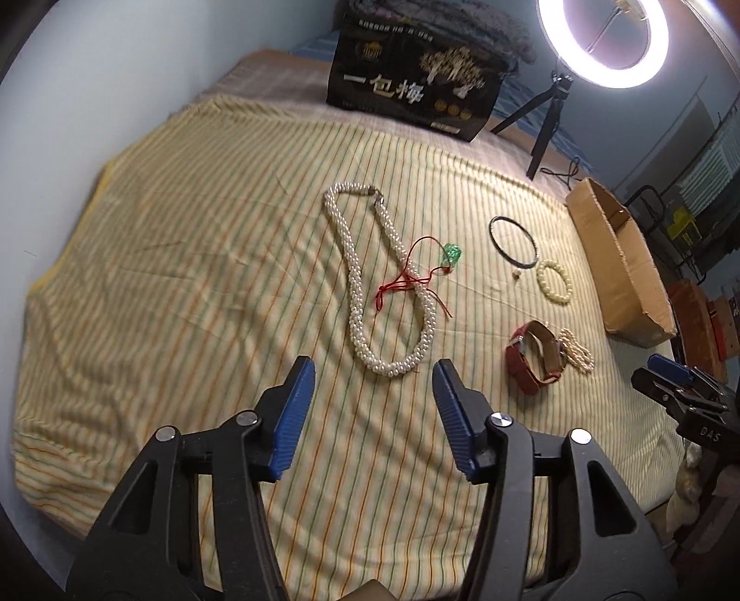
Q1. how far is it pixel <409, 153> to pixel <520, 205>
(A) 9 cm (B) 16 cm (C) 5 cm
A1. B

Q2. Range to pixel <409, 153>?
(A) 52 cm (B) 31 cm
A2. B

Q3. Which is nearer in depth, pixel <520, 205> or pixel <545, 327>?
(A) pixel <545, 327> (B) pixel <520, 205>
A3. A

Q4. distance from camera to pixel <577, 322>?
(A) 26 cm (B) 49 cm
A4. A

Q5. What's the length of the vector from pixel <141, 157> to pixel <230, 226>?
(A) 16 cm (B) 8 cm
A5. A

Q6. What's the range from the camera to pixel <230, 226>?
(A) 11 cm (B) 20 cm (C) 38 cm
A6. B

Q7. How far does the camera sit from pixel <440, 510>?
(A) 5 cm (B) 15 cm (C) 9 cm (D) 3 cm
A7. B

